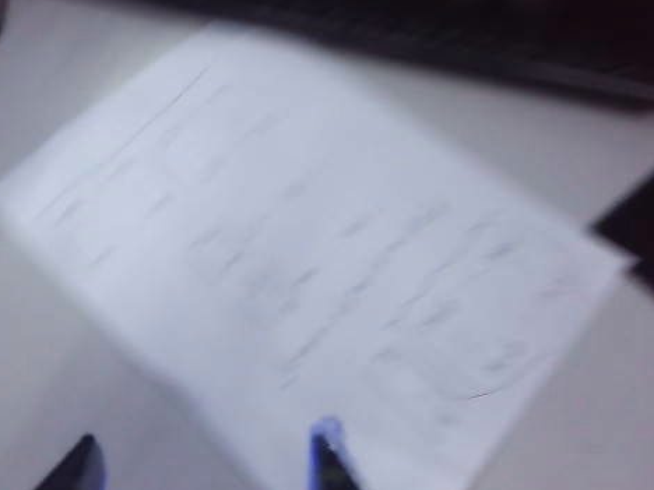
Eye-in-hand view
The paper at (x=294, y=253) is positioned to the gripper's right.
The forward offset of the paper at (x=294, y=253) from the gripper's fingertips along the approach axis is 21.4 cm.
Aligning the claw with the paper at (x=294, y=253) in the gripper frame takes 2.1 cm to the right and 12.5 cm down.
